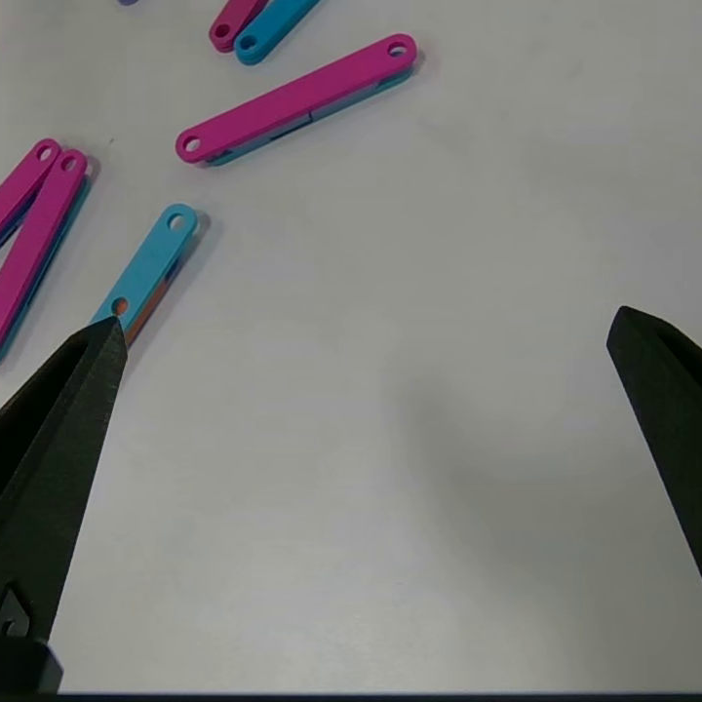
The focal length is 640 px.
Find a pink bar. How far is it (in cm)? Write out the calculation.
Position in the image: (372, 64)
Edges: (177, 154), (416, 44)
Size in pixels = √((416 - 177)² + (154 - 44)²) = 263 px
Real size ≈ 13.0 cm
Distance from the camera = focal length × real size / size in pixels = 640 × 13.0 / 263 = 31.6 cm
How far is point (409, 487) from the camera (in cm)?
25.7
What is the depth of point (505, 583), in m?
0.237
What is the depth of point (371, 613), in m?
0.246
